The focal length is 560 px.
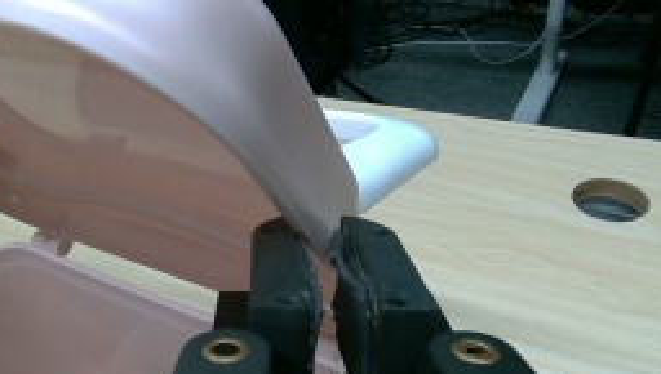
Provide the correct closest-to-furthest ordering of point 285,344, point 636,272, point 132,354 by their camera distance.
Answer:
point 285,344 → point 132,354 → point 636,272

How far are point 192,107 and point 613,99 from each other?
1.760 m

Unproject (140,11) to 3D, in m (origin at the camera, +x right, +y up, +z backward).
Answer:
(-0.025, 0.023, -0.074)

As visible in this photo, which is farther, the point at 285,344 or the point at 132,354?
the point at 132,354

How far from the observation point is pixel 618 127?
153.3 cm

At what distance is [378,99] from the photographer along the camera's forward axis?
176.8 centimetres

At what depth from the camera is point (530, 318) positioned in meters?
0.355

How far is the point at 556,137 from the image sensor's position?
497mm

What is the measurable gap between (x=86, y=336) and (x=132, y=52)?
25.9cm

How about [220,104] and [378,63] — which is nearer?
[220,104]

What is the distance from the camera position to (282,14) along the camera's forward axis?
1.737 metres

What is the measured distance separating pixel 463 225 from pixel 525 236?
0.043 metres

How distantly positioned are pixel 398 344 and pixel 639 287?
34.8 centimetres

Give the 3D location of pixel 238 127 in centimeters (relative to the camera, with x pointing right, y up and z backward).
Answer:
(-1.3, 0.9, -8.1)

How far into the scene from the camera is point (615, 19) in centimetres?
191.5

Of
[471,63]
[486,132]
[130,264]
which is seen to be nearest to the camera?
[130,264]

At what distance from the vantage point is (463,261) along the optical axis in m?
0.396

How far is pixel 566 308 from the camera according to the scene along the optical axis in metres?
0.358

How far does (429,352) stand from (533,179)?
416mm

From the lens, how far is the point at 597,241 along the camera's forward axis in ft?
1.315

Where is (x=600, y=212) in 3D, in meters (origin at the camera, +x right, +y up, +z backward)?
(0.195, -0.020, -0.431)

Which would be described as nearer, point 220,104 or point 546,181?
point 220,104
